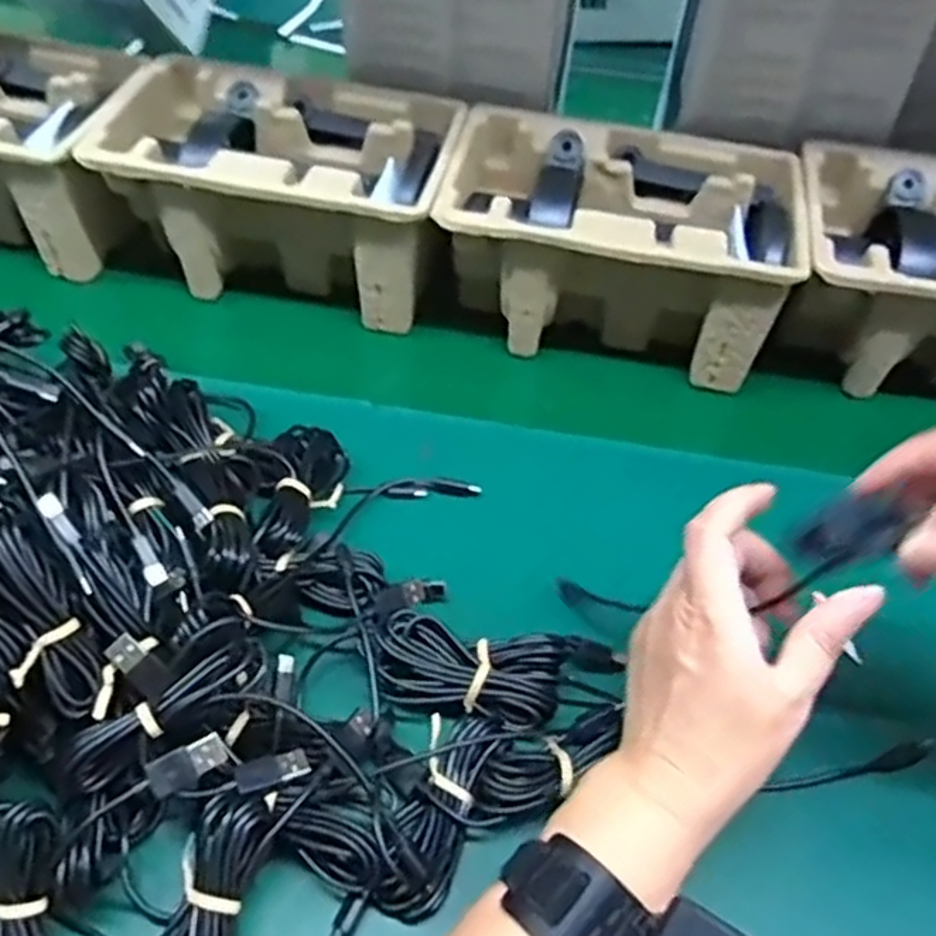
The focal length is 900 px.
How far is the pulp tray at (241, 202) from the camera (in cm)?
62.3
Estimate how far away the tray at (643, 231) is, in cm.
60.6
